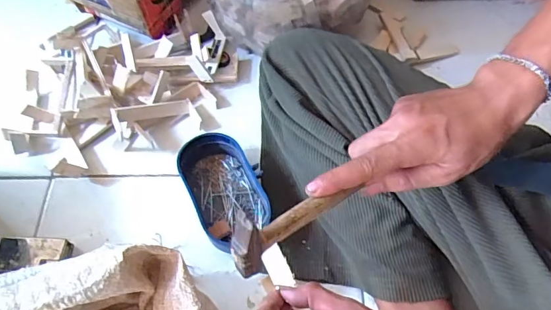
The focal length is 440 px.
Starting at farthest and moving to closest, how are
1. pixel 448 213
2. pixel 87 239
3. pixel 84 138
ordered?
1. pixel 84 138
2. pixel 87 239
3. pixel 448 213

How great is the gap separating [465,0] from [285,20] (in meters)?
0.356

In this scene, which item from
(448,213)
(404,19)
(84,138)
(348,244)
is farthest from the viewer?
(404,19)

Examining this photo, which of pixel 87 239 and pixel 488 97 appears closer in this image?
pixel 488 97

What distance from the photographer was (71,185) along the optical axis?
0.573 m

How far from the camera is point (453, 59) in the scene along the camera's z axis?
66.7cm

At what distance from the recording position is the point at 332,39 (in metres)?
0.521

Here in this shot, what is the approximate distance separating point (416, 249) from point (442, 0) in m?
0.469

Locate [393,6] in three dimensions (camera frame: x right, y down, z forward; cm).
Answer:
(19.3, -24.2, 71.3)

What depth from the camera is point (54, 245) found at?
0.502m

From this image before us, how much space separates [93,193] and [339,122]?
1.083 feet

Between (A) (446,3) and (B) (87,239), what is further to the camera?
(A) (446,3)

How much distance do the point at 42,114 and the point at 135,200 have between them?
176 mm

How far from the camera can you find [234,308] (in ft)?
1.608

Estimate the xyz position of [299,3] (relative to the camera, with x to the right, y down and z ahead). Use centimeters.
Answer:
(3.0, -19.0, 54.7)

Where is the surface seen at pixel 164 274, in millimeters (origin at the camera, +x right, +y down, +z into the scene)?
(-101, 109, 398)

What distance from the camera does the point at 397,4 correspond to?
71.9 cm

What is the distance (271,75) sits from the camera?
0.505m

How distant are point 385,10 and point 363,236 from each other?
0.409 metres

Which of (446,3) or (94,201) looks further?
(446,3)

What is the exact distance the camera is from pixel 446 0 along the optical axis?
0.729 m

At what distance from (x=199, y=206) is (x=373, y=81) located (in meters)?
0.254

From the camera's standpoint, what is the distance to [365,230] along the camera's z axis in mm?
461
